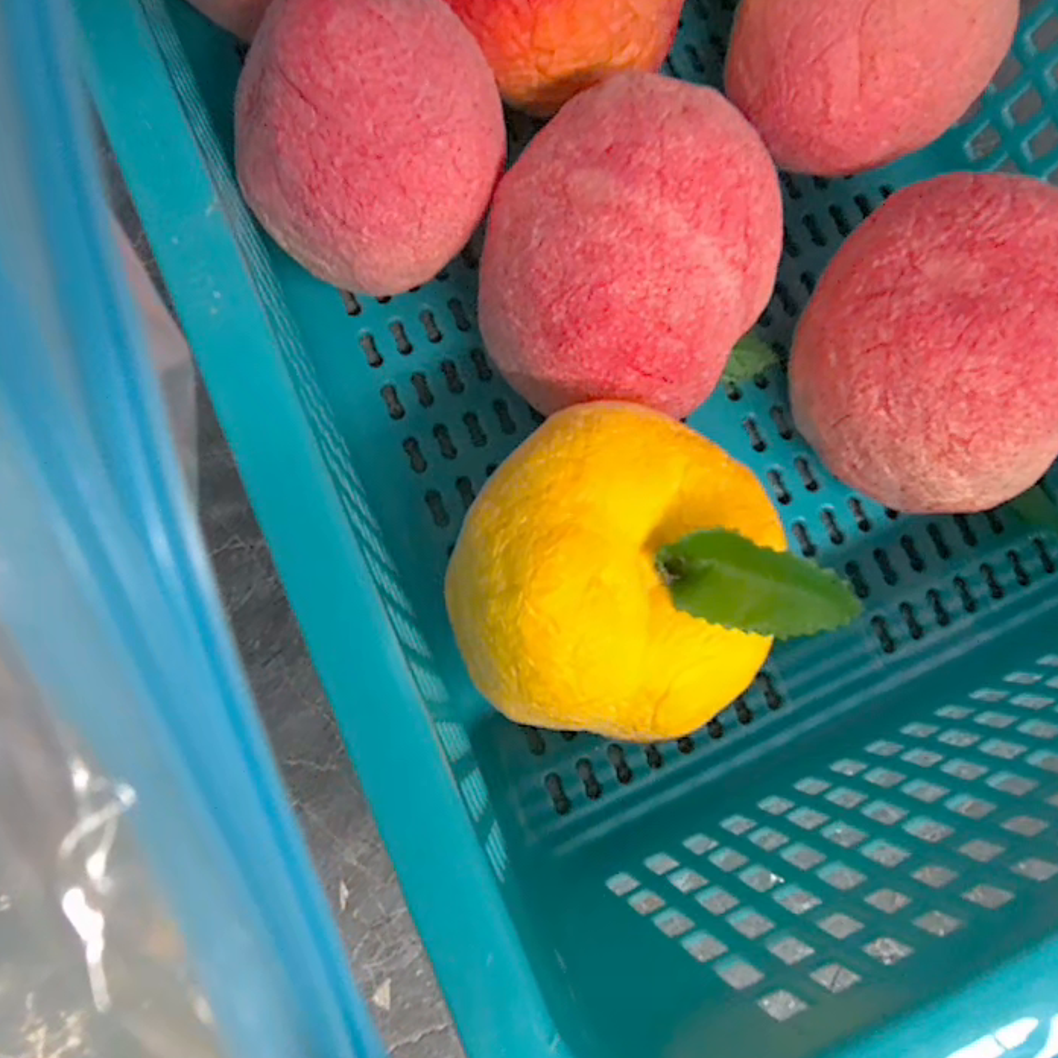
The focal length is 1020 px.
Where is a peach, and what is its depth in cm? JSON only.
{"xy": [633, 233], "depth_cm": 22.3}
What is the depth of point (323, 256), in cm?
24.6
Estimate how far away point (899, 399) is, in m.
0.239
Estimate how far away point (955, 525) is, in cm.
28.8
